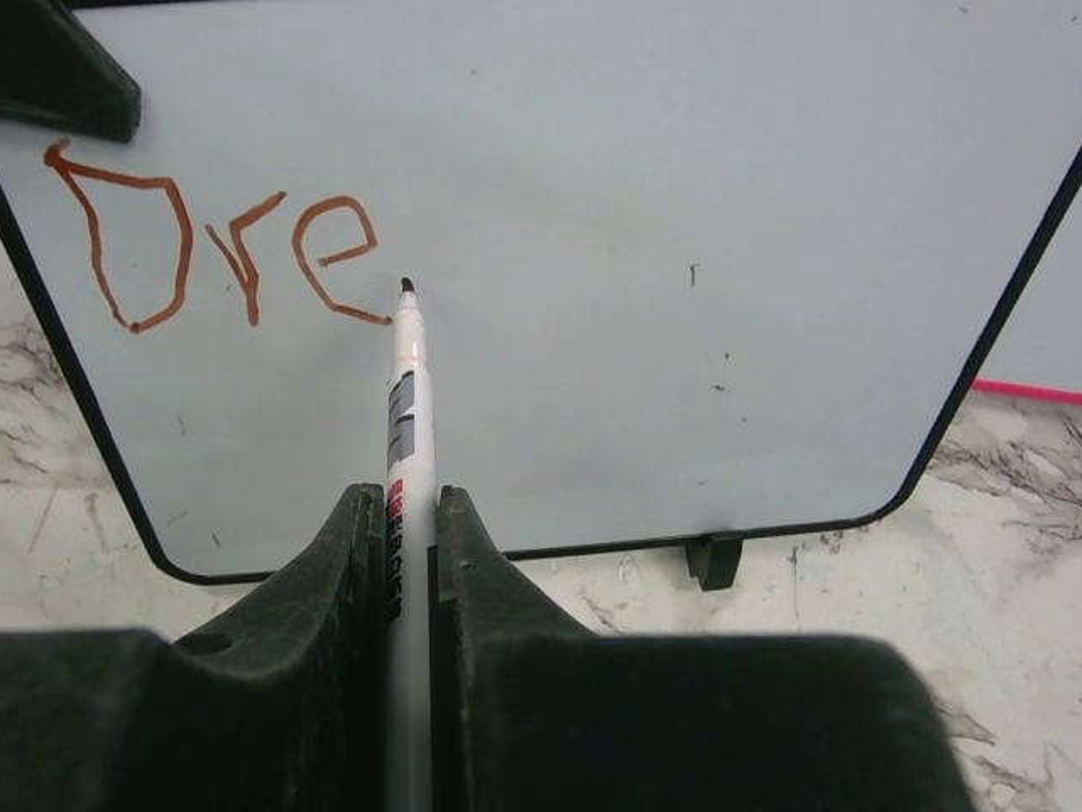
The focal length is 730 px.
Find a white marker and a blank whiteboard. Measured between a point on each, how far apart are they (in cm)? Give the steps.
White marker: pixel (409, 537), depth ≈ 12.8 cm
Blank whiteboard: pixel (704, 198), depth ≈ 20.7 cm
Offset in the image plane ≈ 11.5 cm
Depth offset = 20.7 - 12.8 = 7.9 cm
Total distance = sqrt(offset in the image plane^2 + depth offset^2) = sqrt(11.5^2 + 7.9^2) = 14.0 cm
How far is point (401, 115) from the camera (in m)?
0.189
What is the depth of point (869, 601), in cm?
32.1
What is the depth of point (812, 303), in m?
0.231
